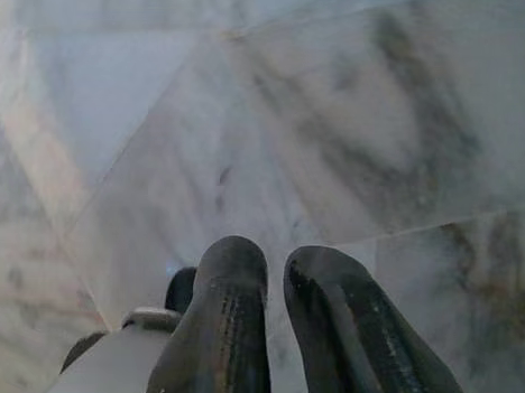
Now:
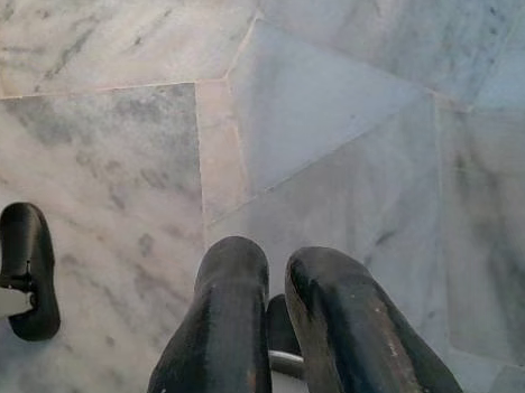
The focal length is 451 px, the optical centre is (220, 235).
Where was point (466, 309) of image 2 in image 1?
[323, 205]
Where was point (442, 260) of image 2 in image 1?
[283, 172]
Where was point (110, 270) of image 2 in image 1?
out of view
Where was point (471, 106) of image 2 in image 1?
[245, 29]
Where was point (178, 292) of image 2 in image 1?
[64, 309]
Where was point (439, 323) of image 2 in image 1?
[306, 228]
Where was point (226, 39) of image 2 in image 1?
[5, 63]
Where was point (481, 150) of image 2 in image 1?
[272, 62]
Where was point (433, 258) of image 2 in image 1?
[274, 173]
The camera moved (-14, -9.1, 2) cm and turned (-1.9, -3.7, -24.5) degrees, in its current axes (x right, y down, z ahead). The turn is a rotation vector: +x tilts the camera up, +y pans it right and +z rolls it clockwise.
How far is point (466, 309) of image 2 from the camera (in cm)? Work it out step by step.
Same point in image 1: (323, 205)
Lens distortion: small
Corrected for the turn = (323, 205) rotated by (1.9, 3.7, 24.5) degrees = (360, 242)
Parallax in x = 360 - 466 = -106 px
Pixels from centre = 360 - 220 = 140 px
Depth = (focal length * move right - pixels from centre * move ahead) / parallax = (451 * (-14) - 140 * 2) / (-106) = (-6314 - 280) / (-106) = -6594 / (-106) = 62.2 cm
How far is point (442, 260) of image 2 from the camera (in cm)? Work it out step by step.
Same point in image 1: (283, 172)
Lens distortion: small
Corrected for the turn = (283, 172) rotated by (1.9, 3.7, 24.5) degrees = (337, 195)
Parallax in x = 337 - 442 = -105 px
Pixels from centre = 337 - 220 = 117 px
Depth = (focal length * move right - pixels from centre * move ahead) / parallax = (451 * (-14) - 117 * 2) / (-105) = (-6314 - 234) / (-105) = -6548 / (-105) = 62.4 cm
